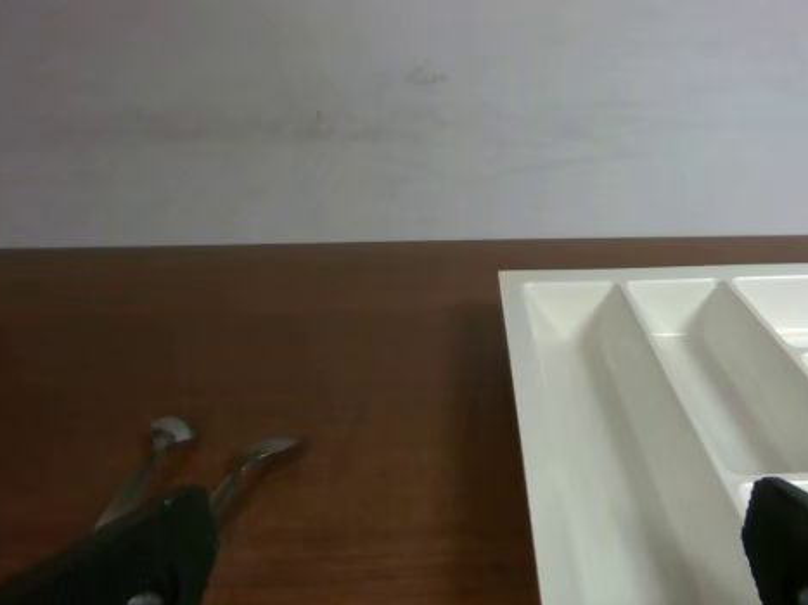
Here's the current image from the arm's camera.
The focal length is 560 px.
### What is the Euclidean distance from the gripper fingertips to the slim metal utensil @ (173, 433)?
About 32.6 centimeters

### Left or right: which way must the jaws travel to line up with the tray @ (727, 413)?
Right

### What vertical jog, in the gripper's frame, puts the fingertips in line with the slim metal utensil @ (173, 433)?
Down: 15.1 centimeters

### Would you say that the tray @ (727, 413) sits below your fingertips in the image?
No

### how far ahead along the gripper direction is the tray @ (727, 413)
About 23.8 centimeters

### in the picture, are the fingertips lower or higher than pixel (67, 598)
Higher

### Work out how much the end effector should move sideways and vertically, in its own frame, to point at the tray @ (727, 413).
Right: 16.4 centimeters / down: 15.5 centimeters

